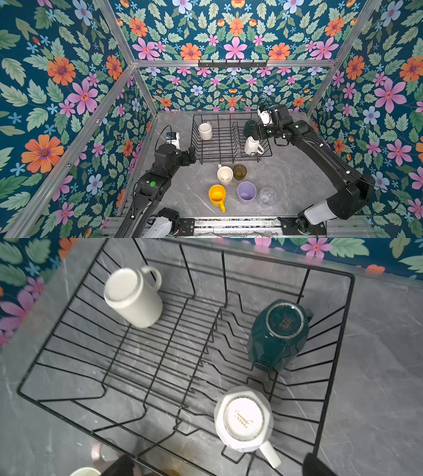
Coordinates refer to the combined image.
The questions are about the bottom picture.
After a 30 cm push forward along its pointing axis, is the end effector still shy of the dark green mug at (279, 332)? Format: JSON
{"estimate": false}

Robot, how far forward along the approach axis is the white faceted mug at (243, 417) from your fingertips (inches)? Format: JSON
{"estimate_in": 3.7}

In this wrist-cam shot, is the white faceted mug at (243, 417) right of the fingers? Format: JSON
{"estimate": true}

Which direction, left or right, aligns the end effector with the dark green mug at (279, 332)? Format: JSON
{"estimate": "right"}

